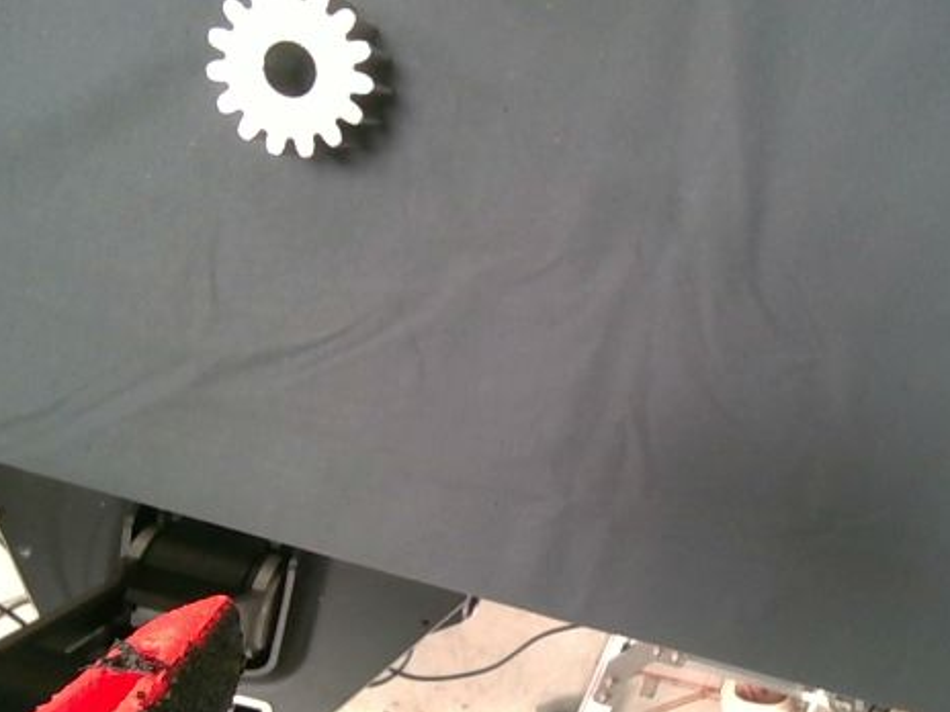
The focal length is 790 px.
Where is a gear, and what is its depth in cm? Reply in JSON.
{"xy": [289, 66], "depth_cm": 25.3}
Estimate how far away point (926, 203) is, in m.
0.288
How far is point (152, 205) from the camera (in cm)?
27.6
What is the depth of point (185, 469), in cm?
30.1
